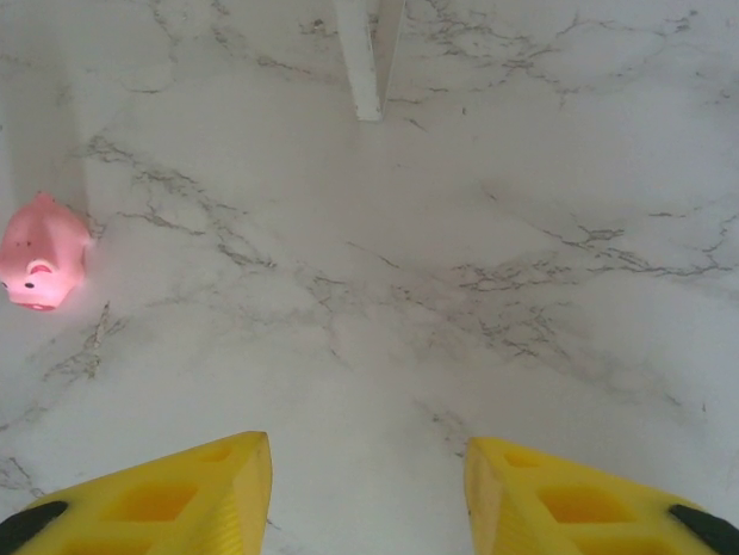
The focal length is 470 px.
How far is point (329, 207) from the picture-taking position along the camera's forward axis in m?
0.21

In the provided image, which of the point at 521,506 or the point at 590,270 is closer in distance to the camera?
the point at 521,506

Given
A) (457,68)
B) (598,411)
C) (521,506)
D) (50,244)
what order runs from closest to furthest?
(521,506) < (598,411) < (50,244) < (457,68)

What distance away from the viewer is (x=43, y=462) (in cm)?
19.3

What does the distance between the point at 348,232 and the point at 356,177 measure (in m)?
0.03

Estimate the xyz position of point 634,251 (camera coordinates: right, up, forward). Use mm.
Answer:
(110, 11, 194)

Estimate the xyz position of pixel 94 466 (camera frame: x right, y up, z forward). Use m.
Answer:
(-0.113, -0.078, 0.190)

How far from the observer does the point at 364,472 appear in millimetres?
180

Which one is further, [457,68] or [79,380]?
[457,68]

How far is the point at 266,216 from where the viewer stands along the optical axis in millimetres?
216

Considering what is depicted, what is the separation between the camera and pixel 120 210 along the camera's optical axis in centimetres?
22.5

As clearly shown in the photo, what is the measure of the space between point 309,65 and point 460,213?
112mm

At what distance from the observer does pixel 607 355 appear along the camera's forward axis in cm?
18.3

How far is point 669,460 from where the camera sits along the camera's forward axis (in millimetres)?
170

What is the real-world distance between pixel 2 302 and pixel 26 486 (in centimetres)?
8.5

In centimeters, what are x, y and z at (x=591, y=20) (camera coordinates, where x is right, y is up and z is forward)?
(11.0, 12.7, 23.0)

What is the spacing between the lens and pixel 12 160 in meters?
0.24

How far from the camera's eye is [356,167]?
219 mm

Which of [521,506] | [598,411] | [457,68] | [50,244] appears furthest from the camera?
[457,68]

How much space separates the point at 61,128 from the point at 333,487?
22.7cm

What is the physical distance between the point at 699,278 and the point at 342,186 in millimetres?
154

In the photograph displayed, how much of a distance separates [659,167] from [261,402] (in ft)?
0.65

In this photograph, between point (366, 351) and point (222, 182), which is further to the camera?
point (222, 182)
